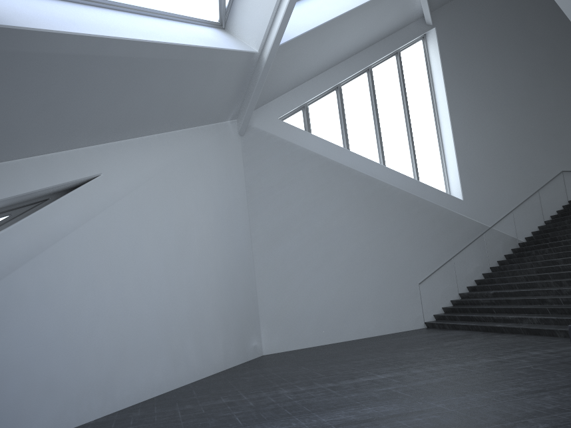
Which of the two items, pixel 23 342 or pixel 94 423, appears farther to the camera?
pixel 94 423

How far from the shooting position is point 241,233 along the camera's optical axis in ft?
47.2

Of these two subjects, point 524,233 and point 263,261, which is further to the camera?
point 524,233

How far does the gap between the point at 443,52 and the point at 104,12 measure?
43.9 ft

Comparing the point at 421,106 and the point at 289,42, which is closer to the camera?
the point at 289,42

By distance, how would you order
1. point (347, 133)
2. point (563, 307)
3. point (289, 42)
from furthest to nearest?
1. point (347, 133)
2. point (289, 42)
3. point (563, 307)

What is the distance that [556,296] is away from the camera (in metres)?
13.6

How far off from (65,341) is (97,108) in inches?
137

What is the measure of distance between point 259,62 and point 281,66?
48.9 inches

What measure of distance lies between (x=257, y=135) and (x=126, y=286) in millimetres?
7076

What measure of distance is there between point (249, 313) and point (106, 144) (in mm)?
5895

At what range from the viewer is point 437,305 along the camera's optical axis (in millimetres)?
17497

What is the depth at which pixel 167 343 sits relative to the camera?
34.2ft

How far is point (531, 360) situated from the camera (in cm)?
916

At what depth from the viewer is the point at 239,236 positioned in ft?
46.7

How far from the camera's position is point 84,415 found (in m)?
8.13

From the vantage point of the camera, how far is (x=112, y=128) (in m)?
9.79

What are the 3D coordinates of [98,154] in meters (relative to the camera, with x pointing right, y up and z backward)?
(-3.05, 0.98, -9.63)

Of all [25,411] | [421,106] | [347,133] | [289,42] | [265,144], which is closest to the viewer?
[25,411]

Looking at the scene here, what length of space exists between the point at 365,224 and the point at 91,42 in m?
10.5

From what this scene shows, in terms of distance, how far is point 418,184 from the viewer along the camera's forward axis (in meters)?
18.0

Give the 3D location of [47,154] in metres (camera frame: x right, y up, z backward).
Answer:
(-3.46, 0.86, -8.57)

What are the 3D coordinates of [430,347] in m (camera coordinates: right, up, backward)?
(3.02, -2.77, -12.34)
